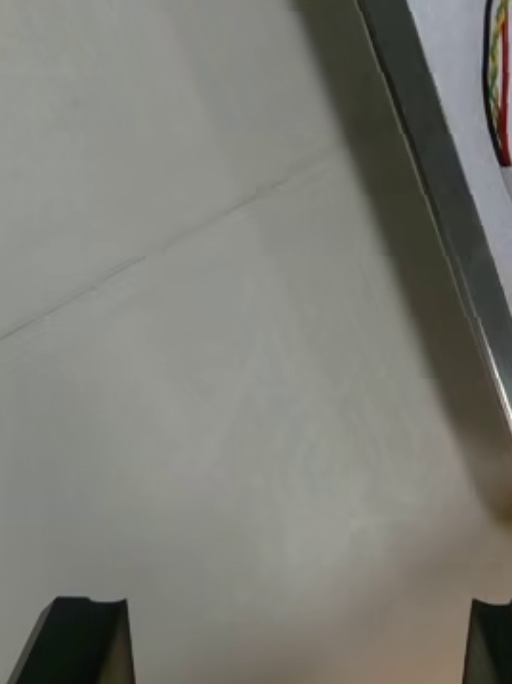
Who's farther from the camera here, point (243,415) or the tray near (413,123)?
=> point (243,415)
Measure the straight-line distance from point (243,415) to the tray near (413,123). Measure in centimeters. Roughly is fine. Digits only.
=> 10
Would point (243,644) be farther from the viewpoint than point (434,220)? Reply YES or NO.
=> YES
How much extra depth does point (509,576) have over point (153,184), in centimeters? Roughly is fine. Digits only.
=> 9
